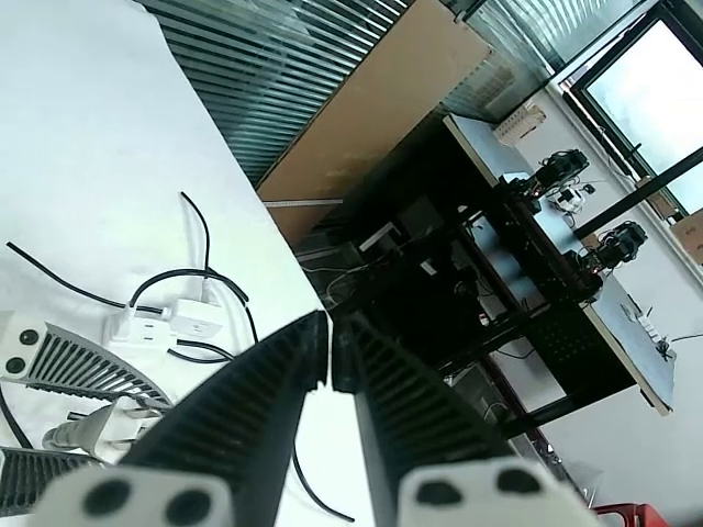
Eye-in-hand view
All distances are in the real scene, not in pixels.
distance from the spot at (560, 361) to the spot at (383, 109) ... 113.6 cm.
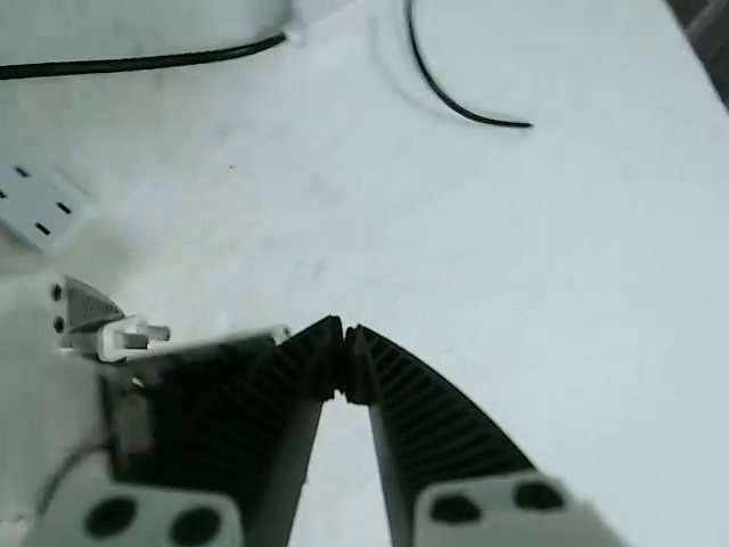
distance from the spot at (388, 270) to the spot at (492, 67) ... 11.6 cm.
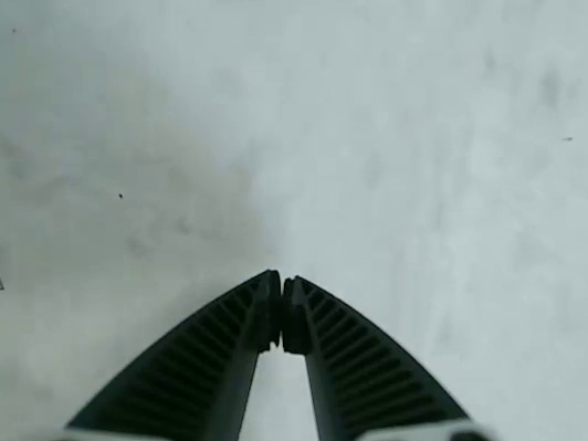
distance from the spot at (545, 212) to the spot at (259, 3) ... 10.1 cm.
